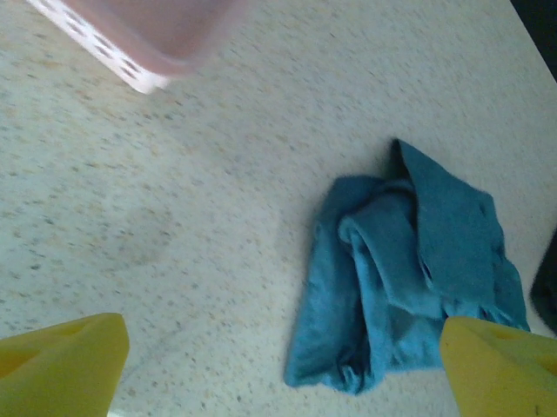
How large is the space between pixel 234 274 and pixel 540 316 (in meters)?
0.501

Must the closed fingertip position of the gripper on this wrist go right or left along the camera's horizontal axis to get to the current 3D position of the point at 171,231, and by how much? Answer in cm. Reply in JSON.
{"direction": "left", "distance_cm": 7.1}

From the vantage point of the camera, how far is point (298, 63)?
0.260 m

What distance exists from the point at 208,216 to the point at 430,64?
0.272m

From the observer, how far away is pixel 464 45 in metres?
0.364

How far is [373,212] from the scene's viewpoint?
0.247 m

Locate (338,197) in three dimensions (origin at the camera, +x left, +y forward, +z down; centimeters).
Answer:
(-4.8, 27.5, -0.8)

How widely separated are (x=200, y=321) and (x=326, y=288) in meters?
0.096

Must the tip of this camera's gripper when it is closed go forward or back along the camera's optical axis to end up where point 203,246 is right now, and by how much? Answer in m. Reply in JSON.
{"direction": "forward", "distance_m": 0.139}

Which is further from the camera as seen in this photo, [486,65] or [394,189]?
[486,65]

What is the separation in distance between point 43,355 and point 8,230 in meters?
0.146

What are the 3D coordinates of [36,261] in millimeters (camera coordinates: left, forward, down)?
(133, 184, 29)

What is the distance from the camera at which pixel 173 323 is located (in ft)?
0.737

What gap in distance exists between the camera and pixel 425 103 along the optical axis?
0.337 metres

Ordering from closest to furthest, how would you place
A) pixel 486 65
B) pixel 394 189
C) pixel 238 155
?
1. pixel 238 155
2. pixel 394 189
3. pixel 486 65

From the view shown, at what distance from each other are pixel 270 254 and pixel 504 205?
1.116 ft

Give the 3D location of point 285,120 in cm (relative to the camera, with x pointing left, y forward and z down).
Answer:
(-0.6, 25.8, -6.7)

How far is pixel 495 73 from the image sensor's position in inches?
15.62

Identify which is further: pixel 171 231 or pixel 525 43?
pixel 525 43

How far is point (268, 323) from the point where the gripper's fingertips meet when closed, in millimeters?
178

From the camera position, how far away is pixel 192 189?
0.225 metres

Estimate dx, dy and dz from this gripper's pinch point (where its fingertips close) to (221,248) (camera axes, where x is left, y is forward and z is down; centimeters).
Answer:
(4.1, 14.5, -0.6)

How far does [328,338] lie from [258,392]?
0.224 feet

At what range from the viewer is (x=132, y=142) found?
0.205m

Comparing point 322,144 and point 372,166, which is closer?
point 322,144

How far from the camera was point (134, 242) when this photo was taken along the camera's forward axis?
0.209 meters

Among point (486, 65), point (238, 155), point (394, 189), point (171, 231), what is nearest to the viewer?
point (171, 231)
